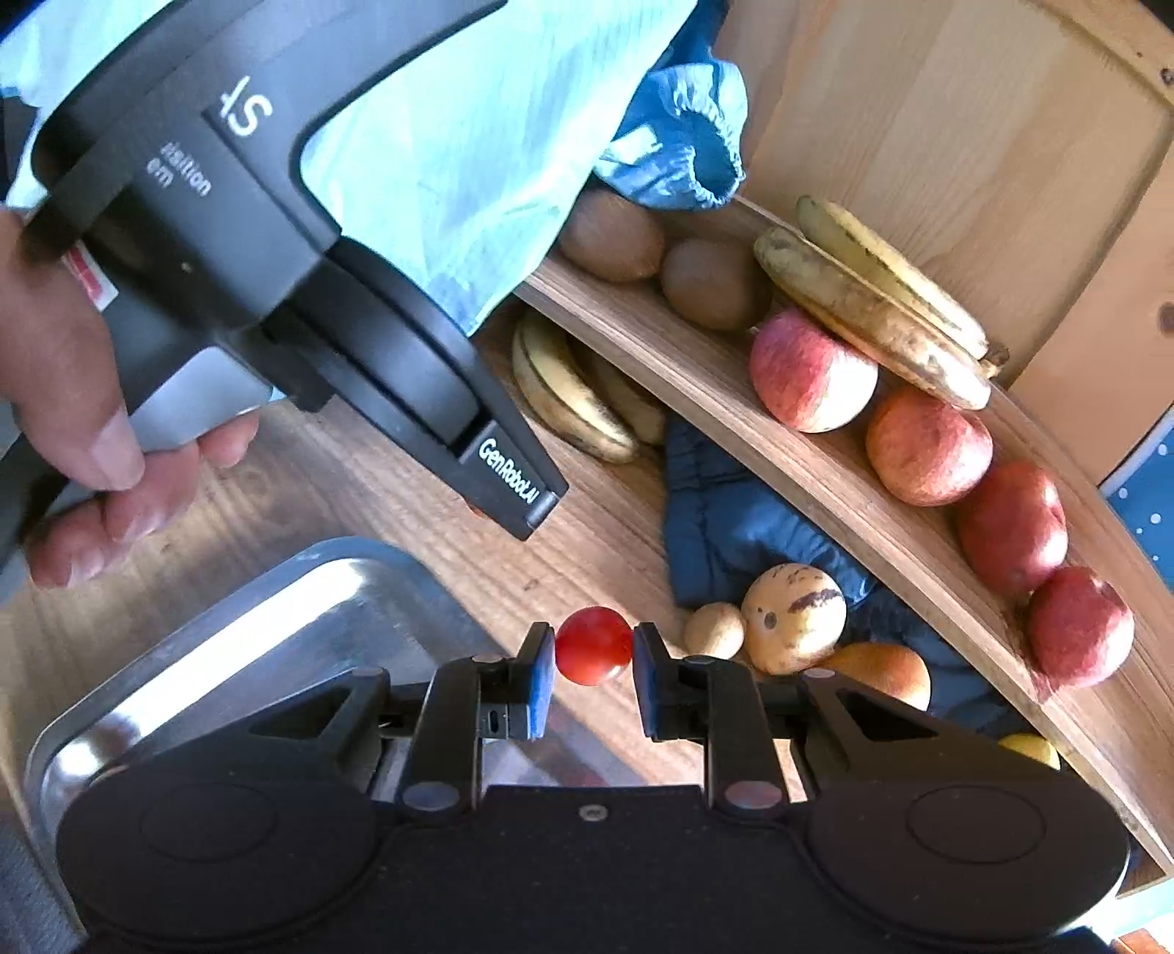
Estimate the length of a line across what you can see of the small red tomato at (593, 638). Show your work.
Actual span ~ 2.1 cm
Opposite edges: (592, 686), (595, 605)
Span in the image = sqrt((595 - 592)**2 + (686 - 605)**2) = 81 px
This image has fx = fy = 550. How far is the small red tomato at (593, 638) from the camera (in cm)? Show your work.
Depth = focal length * actual span / span in the image = 550 * 2.1 / 81 = 14.3 cm
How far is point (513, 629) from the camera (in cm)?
22.6
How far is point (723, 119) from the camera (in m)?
0.223
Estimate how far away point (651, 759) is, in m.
0.208
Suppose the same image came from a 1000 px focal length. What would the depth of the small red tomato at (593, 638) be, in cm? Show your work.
Depth = focal length * actual span / span in the image = 1000 * 2.1 / 81 = 25.9 cm
